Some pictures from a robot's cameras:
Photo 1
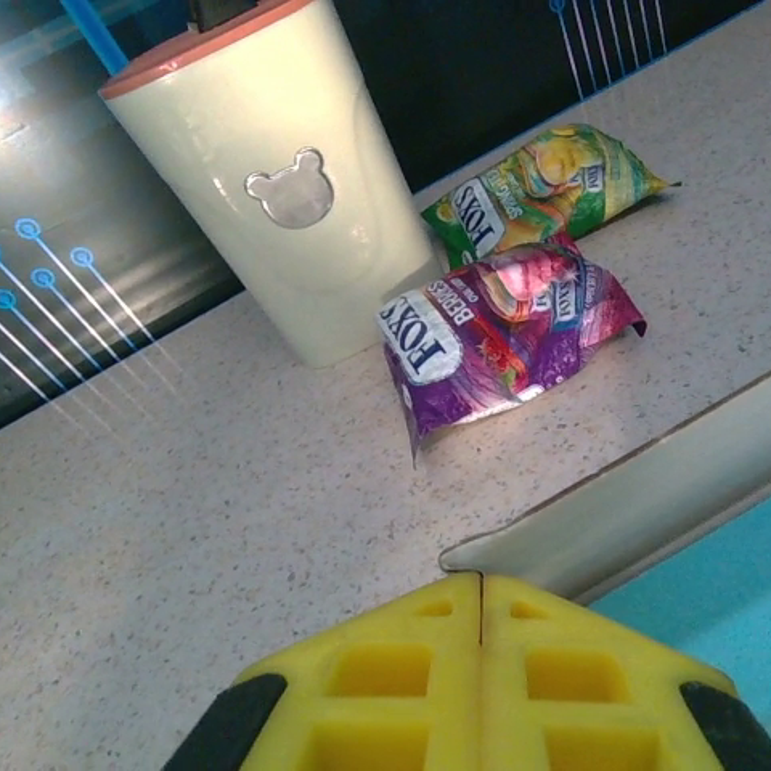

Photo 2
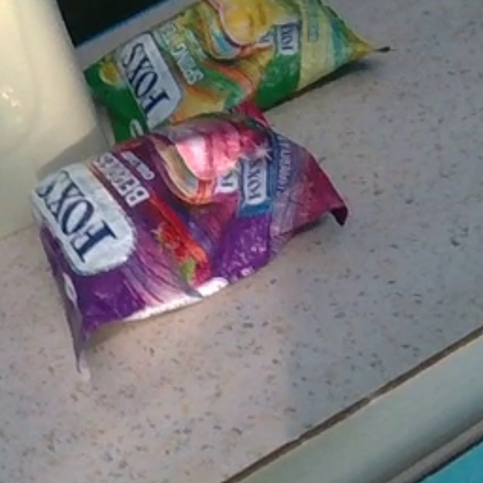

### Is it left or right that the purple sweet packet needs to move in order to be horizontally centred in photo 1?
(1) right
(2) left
(2)

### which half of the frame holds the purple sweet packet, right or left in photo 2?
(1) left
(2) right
(1)

